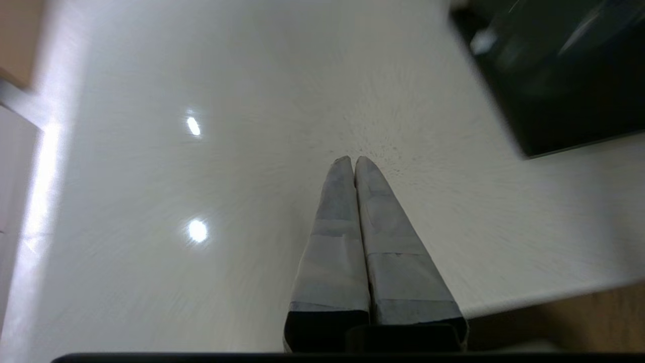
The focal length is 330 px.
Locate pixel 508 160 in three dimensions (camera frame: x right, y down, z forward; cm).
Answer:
(20.4, -2.9, 35.8)

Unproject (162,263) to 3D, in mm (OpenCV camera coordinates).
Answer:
(-177, 85, 356)

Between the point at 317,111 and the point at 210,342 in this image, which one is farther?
the point at 317,111

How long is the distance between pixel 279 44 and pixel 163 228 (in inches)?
11.38

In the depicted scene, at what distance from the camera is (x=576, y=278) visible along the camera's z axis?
1.016ft

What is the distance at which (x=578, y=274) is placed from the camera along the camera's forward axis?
311 millimetres

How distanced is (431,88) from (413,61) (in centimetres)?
4.7

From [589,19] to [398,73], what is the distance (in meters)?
0.190

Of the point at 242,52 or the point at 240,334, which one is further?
the point at 242,52

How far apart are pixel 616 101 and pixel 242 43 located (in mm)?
468

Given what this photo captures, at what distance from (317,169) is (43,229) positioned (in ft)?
1.100

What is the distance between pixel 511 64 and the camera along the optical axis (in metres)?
0.370

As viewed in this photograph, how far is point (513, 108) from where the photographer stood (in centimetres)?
36.9

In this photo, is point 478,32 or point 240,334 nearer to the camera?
point 240,334

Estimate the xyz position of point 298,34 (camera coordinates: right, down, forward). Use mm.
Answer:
(-35, -215, 462)

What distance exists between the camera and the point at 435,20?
442 millimetres

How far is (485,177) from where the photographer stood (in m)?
0.354

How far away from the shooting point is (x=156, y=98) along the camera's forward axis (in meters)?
0.443

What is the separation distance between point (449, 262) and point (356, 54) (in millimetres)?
288

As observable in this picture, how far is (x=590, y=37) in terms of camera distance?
308mm

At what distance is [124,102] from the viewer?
0.446 m
